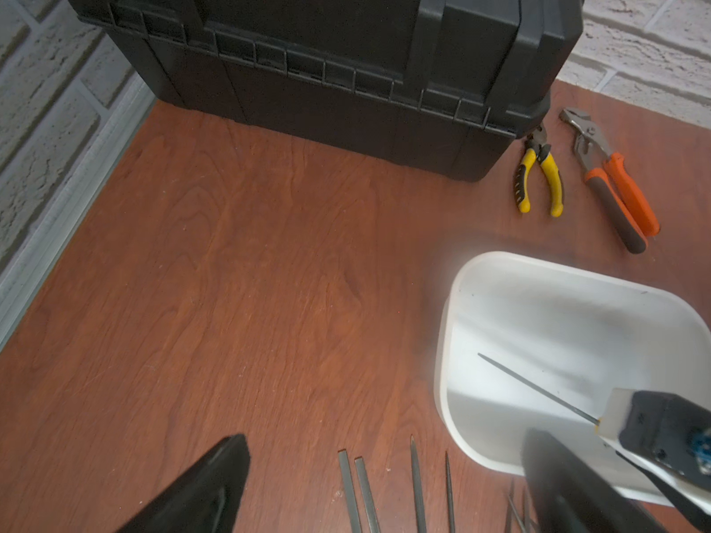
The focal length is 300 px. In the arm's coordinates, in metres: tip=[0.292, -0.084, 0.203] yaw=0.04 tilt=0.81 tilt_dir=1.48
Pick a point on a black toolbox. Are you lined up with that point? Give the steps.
Black toolbox: at (410, 82)
Going straight down, the gripper lands at: (360, 406)
Gap right in the image ≈ 0.032 m
Gap up in the image ≈ 0.240 m
Image right, in the arm's axes = (cos(yaw), sin(yaw)) = (cos(0.04), sin(0.04)) = (0.999, 0.040)
Image up, in the arm's axes = (-sin(yaw), cos(yaw)) = (-0.040, 0.999)
Move = gap right × image right + gap up × image up = 0.032 × (0.999, 0.040) + 0.240 × (-0.040, 0.999) = (0.022, 0.241) m
Target = tip + move = (0.292, -0.084) + (0.022, 0.241) = (0.314, 0.157) m
Distance to move = √(0.022² + 0.241²) = 0.242 m
Lined up (within 0.02 m)? 0.242 ≥ 0.02, so no
